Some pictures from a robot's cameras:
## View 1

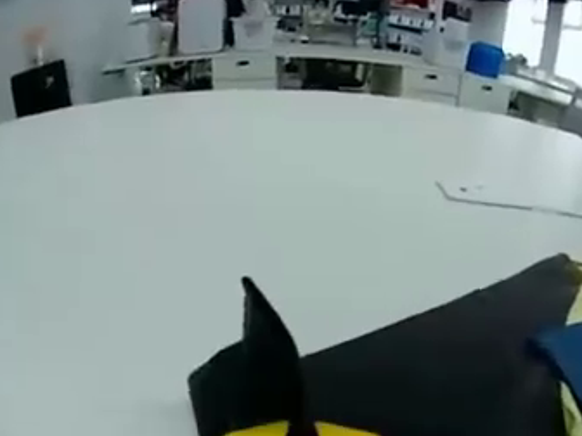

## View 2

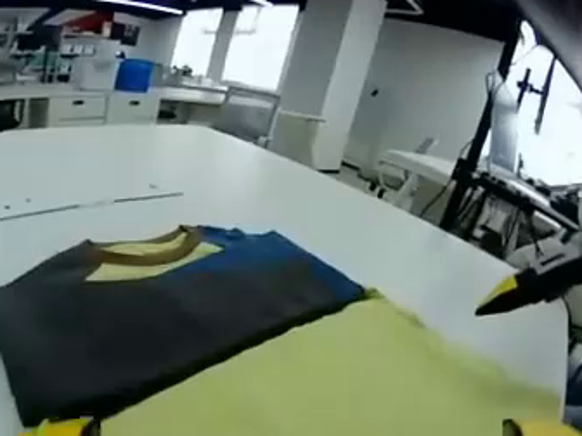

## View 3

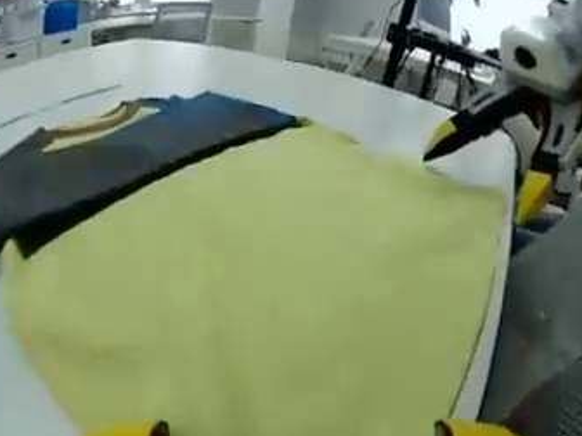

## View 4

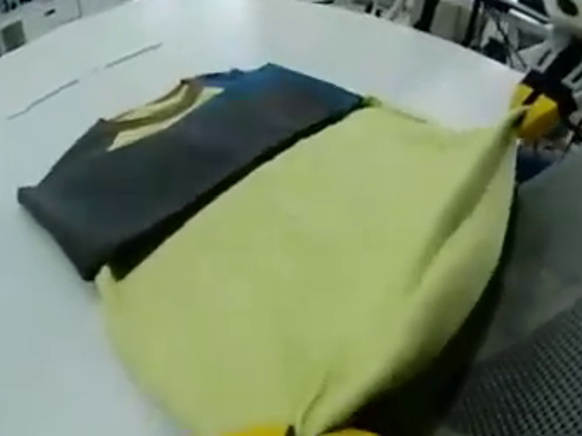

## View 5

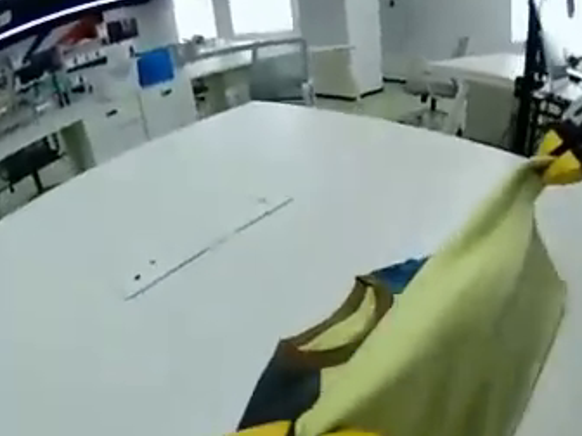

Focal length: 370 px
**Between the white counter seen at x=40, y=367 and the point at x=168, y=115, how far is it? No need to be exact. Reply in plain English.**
Roughly 88 in.

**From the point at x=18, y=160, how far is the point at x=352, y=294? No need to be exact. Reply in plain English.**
Roughly 122 in.

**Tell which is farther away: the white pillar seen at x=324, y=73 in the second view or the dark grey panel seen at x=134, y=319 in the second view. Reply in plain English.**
The white pillar, it's more distant.

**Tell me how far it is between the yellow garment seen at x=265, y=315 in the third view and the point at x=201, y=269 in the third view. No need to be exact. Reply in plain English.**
It's about 2 in.

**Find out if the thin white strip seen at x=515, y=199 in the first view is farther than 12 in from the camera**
Yes.

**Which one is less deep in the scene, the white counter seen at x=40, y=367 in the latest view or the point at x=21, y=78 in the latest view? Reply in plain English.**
Should be the white counter seen at x=40, y=367 in the latest view.

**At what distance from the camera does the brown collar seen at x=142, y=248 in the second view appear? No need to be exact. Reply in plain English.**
It's about 14 in away.

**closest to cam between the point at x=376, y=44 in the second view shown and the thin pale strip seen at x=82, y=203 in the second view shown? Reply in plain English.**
The thin pale strip seen at x=82, y=203 in the second view shown is closer.

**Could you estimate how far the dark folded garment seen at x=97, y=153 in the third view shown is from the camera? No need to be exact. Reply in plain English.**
That's 12 in.

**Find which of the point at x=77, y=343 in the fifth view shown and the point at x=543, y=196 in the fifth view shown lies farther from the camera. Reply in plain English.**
My answer is the point at x=543, y=196 in the fifth view shown.

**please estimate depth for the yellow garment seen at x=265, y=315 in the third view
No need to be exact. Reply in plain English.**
I'd say 7 in.

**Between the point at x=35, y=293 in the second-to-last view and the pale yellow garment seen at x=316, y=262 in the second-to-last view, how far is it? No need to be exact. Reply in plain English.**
My estimate is 8 in.

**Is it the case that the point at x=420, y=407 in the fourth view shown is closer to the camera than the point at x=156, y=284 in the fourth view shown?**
Yes.

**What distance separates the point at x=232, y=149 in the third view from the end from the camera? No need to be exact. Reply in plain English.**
Close to 13 in.

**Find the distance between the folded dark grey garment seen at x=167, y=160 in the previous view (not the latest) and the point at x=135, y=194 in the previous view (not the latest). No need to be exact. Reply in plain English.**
About 2 in.

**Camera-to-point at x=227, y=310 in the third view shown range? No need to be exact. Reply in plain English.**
I'd estimate 7 in.

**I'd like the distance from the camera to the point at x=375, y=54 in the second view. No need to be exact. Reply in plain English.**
Depth: 188 in.

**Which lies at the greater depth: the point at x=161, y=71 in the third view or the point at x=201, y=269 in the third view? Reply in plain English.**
The point at x=161, y=71 in the third view, it's more distant.

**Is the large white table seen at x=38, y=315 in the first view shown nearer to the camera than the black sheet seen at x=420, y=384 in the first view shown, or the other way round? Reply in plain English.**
The closer one is the black sheet.

